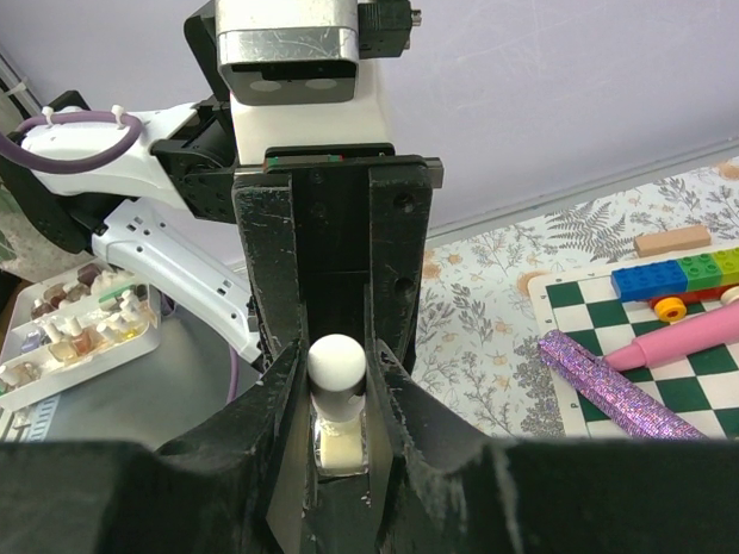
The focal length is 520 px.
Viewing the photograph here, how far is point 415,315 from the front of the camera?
8.17 inches

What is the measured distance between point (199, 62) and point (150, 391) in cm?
57.4

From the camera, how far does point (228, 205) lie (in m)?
0.307

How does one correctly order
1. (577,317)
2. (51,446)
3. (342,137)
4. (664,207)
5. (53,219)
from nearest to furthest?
1. (51,446)
2. (342,137)
3. (53,219)
4. (577,317)
5. (664,207)

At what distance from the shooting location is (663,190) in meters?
0.705

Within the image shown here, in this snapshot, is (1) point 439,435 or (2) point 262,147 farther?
(2) point 262,147

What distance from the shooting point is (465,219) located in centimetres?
81.0

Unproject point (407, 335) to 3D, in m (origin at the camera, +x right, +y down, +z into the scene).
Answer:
(0.014, 0.022, 0.197)

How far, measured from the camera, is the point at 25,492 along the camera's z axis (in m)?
0.030

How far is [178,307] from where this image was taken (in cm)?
81.5

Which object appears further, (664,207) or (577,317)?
(664,207)

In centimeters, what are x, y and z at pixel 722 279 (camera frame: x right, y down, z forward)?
(35.8, 0.3, 54.0)

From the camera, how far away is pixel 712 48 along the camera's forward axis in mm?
695

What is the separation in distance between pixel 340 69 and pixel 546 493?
0.476ft

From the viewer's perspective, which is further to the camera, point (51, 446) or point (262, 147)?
point (262, 147)

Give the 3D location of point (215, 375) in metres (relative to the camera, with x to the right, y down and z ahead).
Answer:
(-0.212, 0.135, 0.691)

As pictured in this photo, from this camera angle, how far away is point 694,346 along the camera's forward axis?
519 mm

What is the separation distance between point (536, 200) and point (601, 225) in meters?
0.122

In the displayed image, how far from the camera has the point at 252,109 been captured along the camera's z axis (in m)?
0.183

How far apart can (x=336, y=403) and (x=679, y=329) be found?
503mm

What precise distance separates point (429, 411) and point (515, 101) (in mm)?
703

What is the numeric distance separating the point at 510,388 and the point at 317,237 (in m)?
0.423

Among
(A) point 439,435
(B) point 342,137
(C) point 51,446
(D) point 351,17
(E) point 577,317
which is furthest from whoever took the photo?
(E) point 577,317
